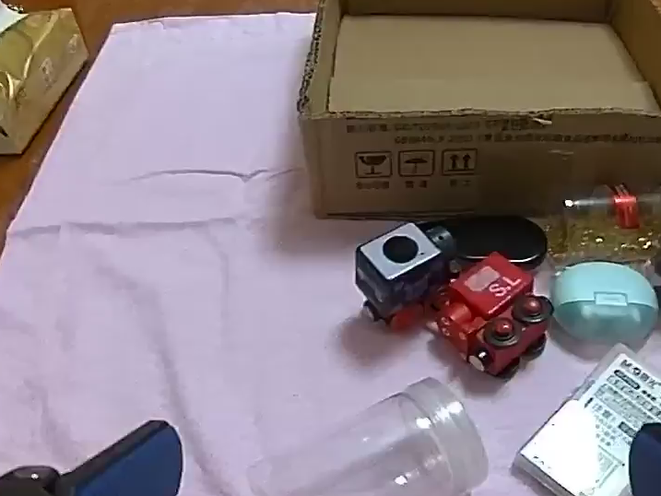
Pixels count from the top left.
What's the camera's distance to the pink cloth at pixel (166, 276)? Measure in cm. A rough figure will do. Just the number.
38

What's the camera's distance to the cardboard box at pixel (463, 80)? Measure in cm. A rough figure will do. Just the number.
49

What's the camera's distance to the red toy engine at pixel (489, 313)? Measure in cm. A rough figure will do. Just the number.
33

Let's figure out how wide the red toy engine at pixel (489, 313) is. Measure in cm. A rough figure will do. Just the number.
5

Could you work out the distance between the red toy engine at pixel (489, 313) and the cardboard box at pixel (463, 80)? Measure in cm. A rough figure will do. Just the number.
23

